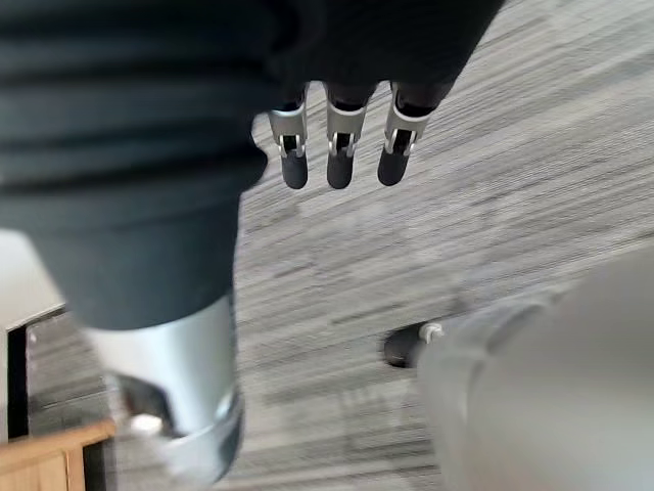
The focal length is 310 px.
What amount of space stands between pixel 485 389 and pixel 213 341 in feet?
0.471

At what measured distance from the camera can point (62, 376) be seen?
871mm

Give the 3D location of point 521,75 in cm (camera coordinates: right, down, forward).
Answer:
(38.0, -34.1, 57.4)

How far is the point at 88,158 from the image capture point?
0.050 meters

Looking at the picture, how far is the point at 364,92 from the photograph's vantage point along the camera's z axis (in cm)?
10.8

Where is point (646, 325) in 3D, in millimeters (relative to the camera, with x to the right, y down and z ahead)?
(129, 27, 119)

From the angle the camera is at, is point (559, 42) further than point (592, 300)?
Yes

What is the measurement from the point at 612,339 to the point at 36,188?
7.40 inches

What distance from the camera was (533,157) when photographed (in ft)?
1.806

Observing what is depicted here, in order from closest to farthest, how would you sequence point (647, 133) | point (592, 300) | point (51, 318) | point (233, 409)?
point (233, 409), point (592, 300), point (647, 133), point (51, 318)

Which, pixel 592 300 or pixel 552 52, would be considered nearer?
pixel 592 300

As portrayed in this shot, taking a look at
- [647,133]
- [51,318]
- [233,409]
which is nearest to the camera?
[233,409]

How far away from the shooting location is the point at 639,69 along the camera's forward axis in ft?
1.671

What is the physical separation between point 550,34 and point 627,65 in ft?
0.469

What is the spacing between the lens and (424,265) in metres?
0.585

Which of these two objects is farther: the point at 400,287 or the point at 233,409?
the point at 400,287

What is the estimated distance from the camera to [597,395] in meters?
0.115

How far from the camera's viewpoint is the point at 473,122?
59.2 centimetres

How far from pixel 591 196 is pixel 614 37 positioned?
29.8 centimetres

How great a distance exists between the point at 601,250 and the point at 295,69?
64.2 centimetres

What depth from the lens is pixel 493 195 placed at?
56.4 centimetres

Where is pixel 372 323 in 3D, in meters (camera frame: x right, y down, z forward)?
(0.105, 0.129, 0.602)

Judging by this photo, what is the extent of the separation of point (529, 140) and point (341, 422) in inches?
24.85
